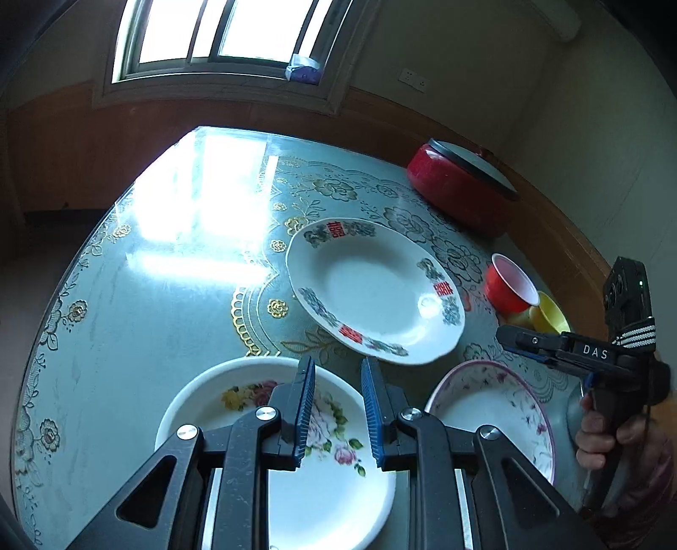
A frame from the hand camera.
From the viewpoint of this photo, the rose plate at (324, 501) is 13.6 centimeters away.
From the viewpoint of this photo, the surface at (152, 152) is 99.3 centimeters away.
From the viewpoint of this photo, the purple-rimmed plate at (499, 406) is 22.6 centimeters away.
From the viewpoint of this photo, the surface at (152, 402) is 14.8 centimeters away.
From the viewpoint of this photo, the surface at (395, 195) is 54.4 centimeters away.
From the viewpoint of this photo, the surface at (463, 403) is 22.1 centimeters away.
